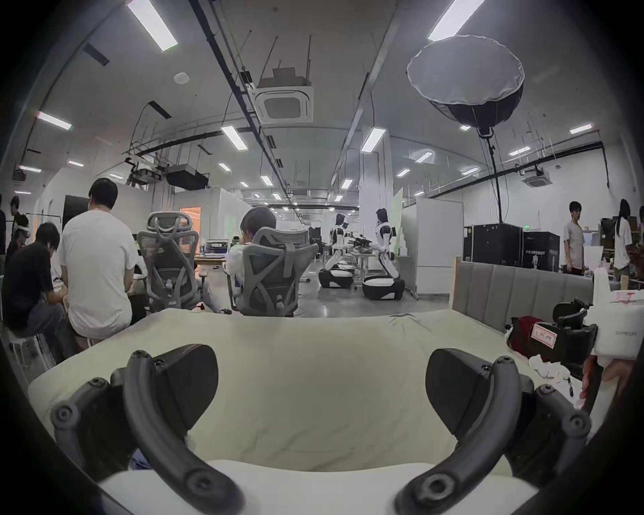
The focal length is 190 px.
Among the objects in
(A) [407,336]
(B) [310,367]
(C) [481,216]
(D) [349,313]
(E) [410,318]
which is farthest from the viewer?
(C) [481,216]

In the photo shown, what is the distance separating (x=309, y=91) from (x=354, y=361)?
3.304 m

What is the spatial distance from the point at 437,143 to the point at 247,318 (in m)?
8.055

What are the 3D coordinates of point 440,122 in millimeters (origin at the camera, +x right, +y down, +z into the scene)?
(3694, -4254, 4250)

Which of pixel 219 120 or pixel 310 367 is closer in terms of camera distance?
pixel 310 367

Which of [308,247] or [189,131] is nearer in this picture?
[308,247]

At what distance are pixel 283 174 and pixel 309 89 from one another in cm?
615.6

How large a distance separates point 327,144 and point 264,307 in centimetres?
686.9

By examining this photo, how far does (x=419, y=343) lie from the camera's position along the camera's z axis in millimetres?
748

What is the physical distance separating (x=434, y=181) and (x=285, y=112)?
288.34 inches

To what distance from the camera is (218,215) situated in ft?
20.202

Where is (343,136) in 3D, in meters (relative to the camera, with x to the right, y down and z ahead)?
(0.733, -4.292, 5.867)

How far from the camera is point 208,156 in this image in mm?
6199

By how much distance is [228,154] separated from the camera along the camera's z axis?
6302 mm

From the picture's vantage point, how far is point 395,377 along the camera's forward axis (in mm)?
532

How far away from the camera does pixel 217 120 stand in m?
4.165

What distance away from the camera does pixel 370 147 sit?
4159 mm

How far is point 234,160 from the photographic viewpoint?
6.605 metres

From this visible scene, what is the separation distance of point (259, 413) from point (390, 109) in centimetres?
646.9

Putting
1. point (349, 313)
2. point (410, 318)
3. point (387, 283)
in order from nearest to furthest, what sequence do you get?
point (410, 318) < point (349, 313) < point (387, 283)

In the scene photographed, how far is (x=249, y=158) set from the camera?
21.213 ft

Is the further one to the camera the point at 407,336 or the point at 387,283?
the point at 387,283

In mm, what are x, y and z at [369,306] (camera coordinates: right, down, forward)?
(690, 719, 2723)
